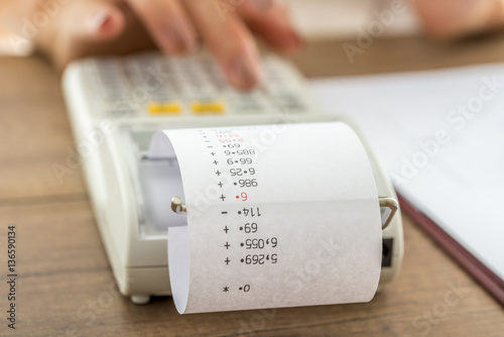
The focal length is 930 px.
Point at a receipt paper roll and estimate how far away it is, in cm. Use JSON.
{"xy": [272, 217], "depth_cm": 25.2}
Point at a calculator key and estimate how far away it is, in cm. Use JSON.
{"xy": [208, 107], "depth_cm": 34.5}
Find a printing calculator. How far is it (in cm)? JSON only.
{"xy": [174, 104], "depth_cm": 34.5}
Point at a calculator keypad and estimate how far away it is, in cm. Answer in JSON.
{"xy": [185, 88], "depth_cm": 36.5}
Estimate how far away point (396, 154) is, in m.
0.346
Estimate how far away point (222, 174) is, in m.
0.254
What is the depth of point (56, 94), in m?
0.402
